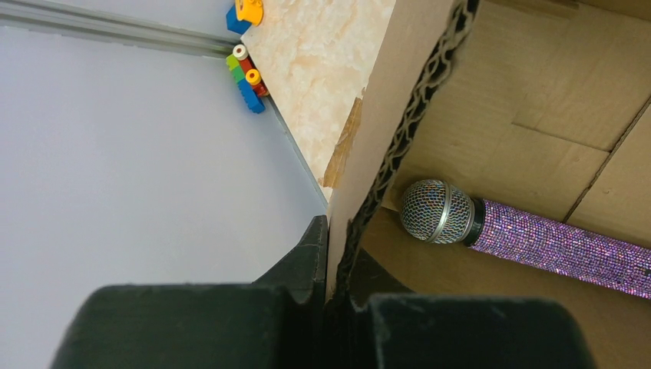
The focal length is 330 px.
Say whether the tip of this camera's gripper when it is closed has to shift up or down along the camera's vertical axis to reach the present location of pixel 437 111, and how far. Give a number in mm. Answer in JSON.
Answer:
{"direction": "up", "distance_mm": 75}

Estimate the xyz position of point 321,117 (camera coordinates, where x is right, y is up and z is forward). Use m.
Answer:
(-0.015, 0.108, 0.531)

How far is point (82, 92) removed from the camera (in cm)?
45.3

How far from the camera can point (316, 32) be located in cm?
51.3

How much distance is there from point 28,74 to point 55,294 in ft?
0.954

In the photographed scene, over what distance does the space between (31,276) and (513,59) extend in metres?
0.469

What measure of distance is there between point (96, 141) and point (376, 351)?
1.680ft

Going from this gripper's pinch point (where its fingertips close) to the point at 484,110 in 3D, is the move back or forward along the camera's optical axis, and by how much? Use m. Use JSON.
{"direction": "forward", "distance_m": 0.100}

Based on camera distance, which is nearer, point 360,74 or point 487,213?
point 487,213

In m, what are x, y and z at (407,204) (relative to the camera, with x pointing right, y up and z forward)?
(0.059, -0.015, 0.256)

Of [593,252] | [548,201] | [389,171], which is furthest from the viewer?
[548,201]

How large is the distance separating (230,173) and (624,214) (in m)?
0.487

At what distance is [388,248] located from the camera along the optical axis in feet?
0.807

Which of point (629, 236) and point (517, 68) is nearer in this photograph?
point (517, 68)

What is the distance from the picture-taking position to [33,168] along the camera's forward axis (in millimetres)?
371

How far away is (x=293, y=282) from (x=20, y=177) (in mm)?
435

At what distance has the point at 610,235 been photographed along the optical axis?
0.266 m

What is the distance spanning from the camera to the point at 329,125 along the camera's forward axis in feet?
1.711

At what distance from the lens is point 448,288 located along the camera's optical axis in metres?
0.227

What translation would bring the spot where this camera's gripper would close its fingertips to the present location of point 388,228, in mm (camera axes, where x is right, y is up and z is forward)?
(46, -16, 117)

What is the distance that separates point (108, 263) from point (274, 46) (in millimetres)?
422

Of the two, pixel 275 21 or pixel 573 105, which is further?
pixel 275 21

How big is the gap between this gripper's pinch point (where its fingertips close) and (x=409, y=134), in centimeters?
9.1

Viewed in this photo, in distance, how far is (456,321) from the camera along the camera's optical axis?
3.1 centimetres

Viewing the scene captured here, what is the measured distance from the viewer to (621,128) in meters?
0.236

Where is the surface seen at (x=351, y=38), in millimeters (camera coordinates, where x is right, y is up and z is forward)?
(30, 207, 470)

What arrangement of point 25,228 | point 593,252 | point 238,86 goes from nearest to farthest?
point 593,252 → point 25,228 → point 238,86
